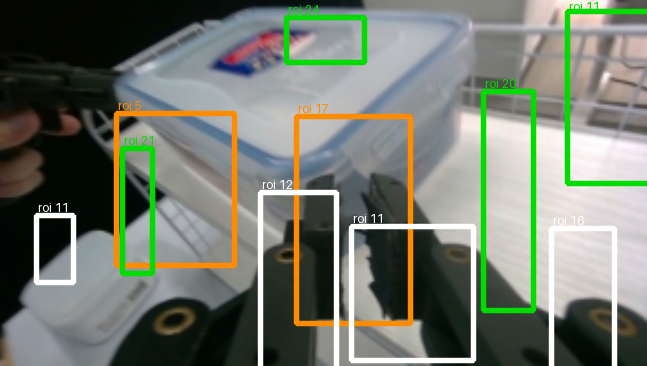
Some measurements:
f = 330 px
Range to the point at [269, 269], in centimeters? about 6.4 cm
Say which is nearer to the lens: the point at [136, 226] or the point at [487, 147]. the point at [487, 147]
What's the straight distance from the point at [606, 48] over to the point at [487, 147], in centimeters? about 150.9 cm
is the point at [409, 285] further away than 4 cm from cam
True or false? true
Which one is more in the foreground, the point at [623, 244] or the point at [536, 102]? the point at [623, 244]
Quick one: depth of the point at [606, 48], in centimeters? about 123.4 cm
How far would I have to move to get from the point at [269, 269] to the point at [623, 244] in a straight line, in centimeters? about 14.5 cm
